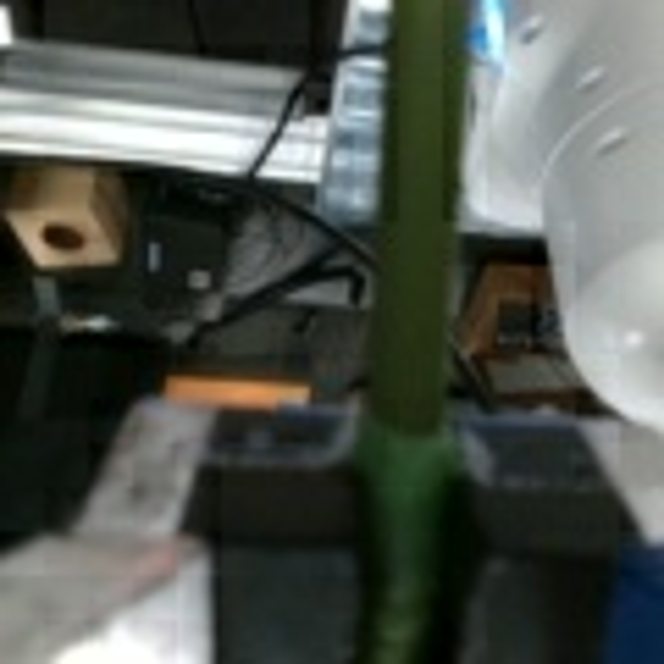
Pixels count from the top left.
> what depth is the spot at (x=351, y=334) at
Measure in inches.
82.6
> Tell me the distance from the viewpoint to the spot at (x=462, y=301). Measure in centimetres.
172.0
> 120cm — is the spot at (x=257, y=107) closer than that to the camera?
yes
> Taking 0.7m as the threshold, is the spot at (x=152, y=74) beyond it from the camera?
no
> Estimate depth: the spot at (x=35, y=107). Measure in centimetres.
52.7
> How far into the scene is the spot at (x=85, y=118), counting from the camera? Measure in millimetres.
533
